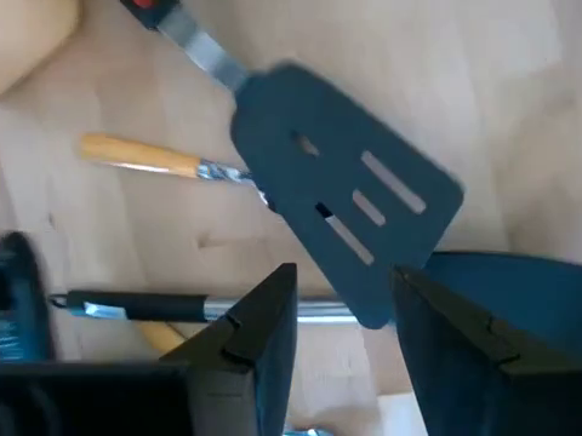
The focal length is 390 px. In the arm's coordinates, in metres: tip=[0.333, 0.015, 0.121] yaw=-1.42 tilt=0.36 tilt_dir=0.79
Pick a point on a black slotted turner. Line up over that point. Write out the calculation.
Black slotted turner: at (344, 206)
Going straight down, the gripper lands at: (373, 239)
Offset right in the picture ≈ -0.016 m
Offset up in the picture ≈ 0.016 m
Picture right, in the arm's axes = (cos(yaw), sin(yaw)) = (cos(-1.42), sin(-1.42)) = (0.150, -0.989)
Picture up, in the arm's axes = (-sin(yaw), cos(yaw)) = (0.989, 0.150)
Move = offset right × picture right + offset up × picture up = -0.016 × (0.150, -0.989) + 0.016 × (0.989, 0.150) = (0.013, 0.018) m
Target = tip + move = (0.333, 0.015) + (0.013, 0.018) = (0.346, 0.033) m
Length of the move = √(0.013² + 0.018²) = 0.022 m
Already lined up (within 0.02 m)? 0.022 ≥ 0.02, so no
